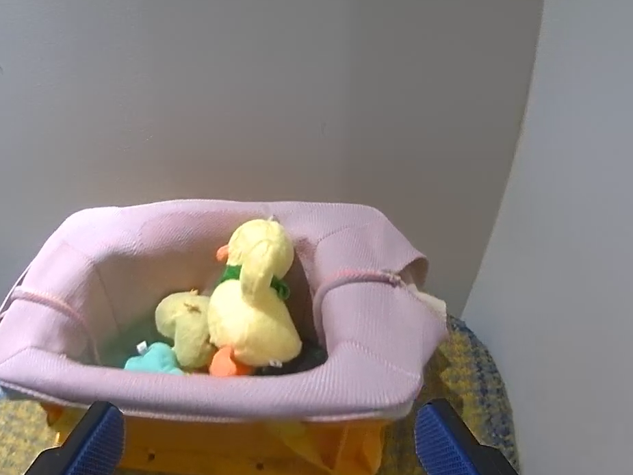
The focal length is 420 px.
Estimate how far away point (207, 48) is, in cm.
34.6
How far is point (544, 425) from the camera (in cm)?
29.6
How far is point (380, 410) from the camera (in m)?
0.23
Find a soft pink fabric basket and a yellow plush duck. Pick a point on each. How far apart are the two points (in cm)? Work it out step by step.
Soft pink fabric basket: at (100, 276), depth ≈ 33.8 cm
Yellow plush duck: at (253, 332), depth ≈ 29.2 cm
Offset across the image ≈ 13.9 cm
Depth offset = 33.8 - 29.2 = 4.6 cm
Distance = √(offset across the image² + depth offset²) = √(13.9² + 4.6²) = 14.6 cm
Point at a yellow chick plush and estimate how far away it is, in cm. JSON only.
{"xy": [181, 313], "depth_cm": 35.3}
